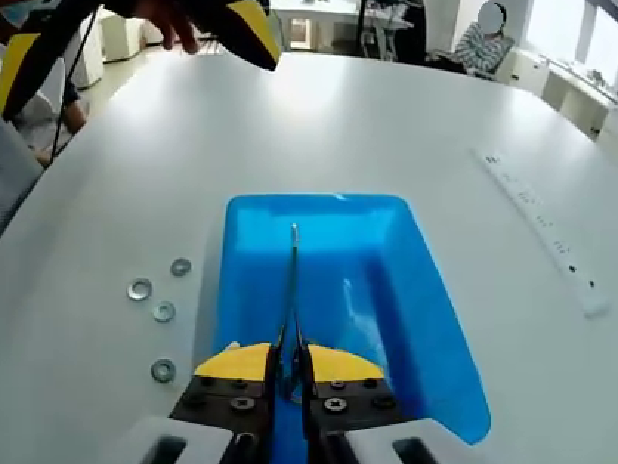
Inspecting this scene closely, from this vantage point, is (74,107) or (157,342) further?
(74,107)

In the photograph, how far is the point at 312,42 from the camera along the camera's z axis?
2925 millimetres

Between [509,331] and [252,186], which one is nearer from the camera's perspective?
[509,331]

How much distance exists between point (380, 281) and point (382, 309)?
0.077ft

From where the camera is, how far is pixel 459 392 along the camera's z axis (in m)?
0.13

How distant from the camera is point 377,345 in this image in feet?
0.62

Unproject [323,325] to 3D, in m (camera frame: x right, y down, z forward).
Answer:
(0.009, 0.061, 0.196)

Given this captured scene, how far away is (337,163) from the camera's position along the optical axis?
13.24 inches

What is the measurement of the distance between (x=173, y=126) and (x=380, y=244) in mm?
311

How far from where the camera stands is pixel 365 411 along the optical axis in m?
0.07

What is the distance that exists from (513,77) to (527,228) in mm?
3648

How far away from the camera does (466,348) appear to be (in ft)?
0.44

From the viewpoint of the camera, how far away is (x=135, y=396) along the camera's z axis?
0.477ft

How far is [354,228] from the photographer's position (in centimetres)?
22.5

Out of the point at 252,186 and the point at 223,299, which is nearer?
the point at 223,299

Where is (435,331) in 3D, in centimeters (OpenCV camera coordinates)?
(7.2, 5.7, 16.1)

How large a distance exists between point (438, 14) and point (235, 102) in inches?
171.68

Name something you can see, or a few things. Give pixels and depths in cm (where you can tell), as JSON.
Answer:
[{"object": "blue container", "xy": [408, 327], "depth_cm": 18.8}, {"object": "tweezers", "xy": [293, 287]}]
